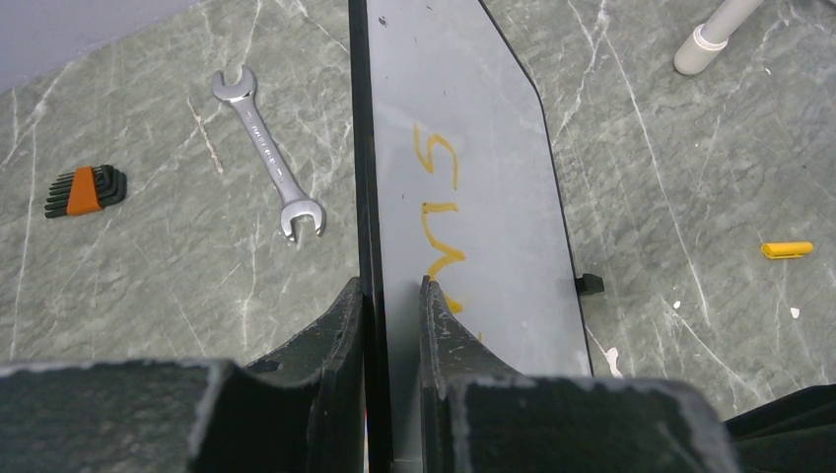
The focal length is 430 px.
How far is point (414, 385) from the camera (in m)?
0.125
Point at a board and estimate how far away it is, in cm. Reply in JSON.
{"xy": [473, 148], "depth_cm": 22.7}
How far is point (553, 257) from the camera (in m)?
0.330
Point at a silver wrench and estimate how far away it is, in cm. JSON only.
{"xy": [266, 153], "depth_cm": 44.0}
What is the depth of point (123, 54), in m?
0.481
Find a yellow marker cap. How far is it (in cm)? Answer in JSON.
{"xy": [787, 249], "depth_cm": 39.5}
